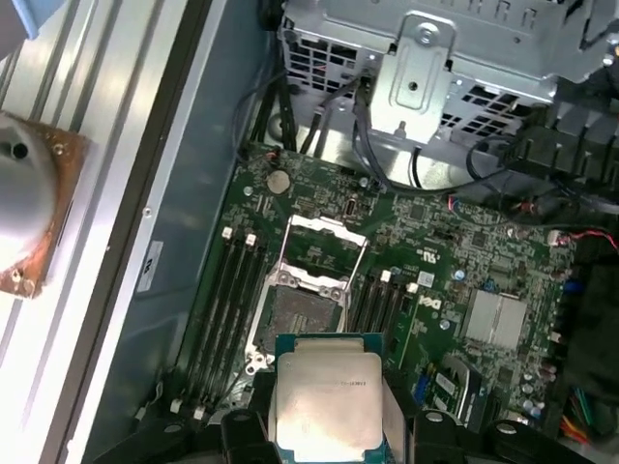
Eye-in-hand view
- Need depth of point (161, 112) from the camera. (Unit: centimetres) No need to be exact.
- 18cm
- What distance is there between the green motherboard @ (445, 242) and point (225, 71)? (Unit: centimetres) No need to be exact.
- 22cm
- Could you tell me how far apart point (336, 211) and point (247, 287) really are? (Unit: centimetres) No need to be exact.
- 10cm
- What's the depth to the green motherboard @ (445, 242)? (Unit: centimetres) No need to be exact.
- 33cm
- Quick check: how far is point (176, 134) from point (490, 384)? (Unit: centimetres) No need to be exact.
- 31cm
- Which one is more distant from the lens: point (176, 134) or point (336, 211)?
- Point (336, 211)
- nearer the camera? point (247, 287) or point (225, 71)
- Point (225, 71)
